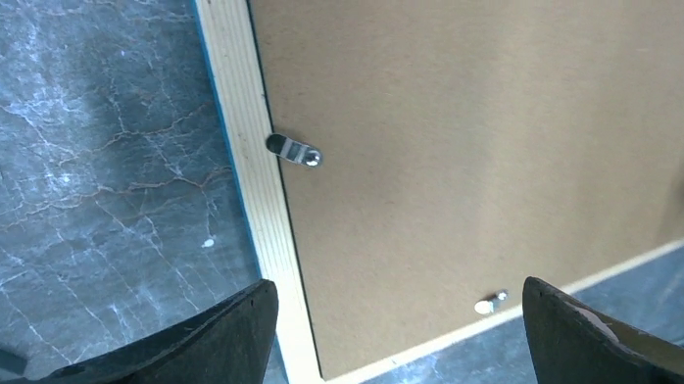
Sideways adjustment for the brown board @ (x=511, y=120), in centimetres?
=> right: 5.4
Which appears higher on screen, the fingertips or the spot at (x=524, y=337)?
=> the fingertips
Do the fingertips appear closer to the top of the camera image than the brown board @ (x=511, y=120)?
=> no
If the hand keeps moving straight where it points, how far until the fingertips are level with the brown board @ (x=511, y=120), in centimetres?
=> 9.1
